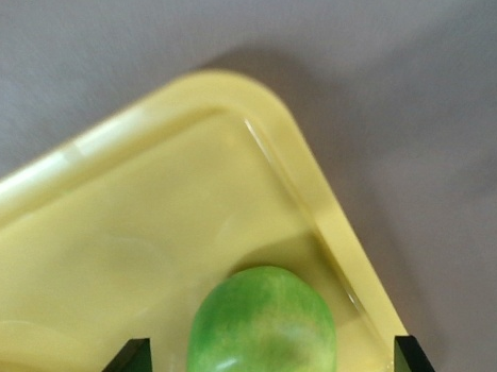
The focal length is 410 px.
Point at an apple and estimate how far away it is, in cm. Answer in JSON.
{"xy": [261, 352], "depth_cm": 20.4}
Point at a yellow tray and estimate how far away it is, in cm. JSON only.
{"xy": [98, 249], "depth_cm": 24.3}
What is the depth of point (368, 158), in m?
0.220
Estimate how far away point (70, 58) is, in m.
0.194
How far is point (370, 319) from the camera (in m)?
0.228
